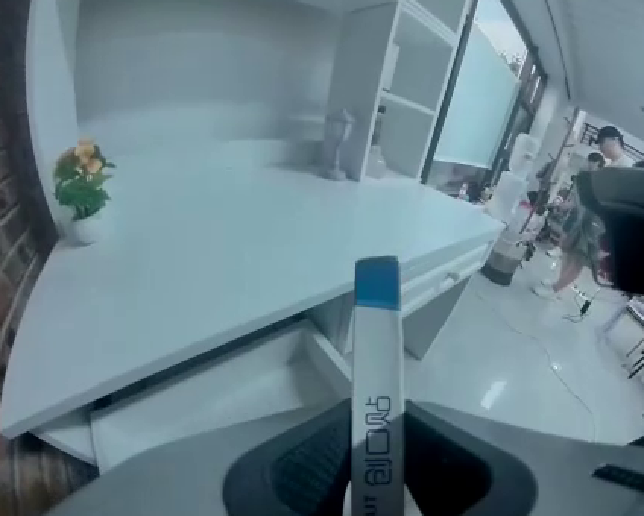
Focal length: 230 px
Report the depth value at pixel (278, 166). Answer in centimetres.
71.1
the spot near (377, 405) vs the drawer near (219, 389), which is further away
drawer
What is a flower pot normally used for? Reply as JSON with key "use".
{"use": "holding a growing or decorative plant"}
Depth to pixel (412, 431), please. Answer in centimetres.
7.3
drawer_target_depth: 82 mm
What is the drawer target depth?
82 mm
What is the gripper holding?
It is holding a narrow white box-like object with a blue end.
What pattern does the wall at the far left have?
A brown brick pattern
